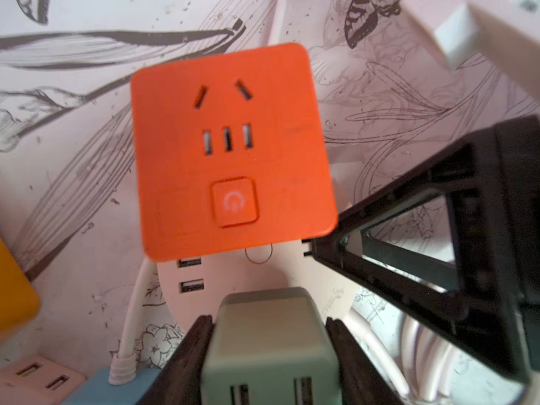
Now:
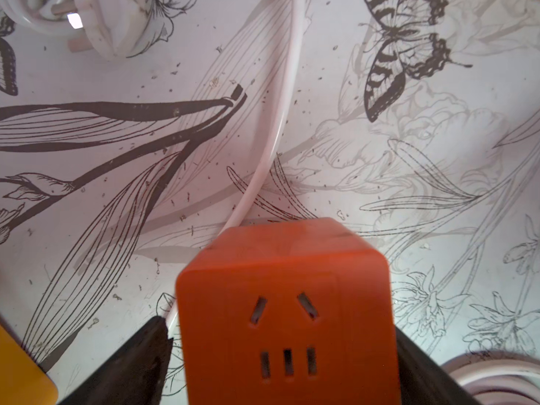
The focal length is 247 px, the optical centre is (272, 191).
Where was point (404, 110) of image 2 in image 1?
[379, 40]
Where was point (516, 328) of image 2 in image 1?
hidden
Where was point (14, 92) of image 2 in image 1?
[45, 22]
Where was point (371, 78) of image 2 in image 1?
[349, 15]
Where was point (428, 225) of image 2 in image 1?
[407, 134]
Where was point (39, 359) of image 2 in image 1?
[26, 267]
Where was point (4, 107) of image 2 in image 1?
[33, 34]
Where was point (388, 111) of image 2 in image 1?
[365, 40]
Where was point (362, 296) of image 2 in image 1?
moved
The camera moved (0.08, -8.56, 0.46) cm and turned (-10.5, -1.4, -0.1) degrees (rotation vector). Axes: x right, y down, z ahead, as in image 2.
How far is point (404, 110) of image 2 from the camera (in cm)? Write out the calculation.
Same point in image 1: (379, 40)
Lens distortion: small, but non-square pixels can throw off triangulation
Estimated depth: about 14.8 cm
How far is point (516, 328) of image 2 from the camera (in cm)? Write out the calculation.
Same point in image 1: hidden, so can't triangulate
Estimated depth: about 15.4 cm
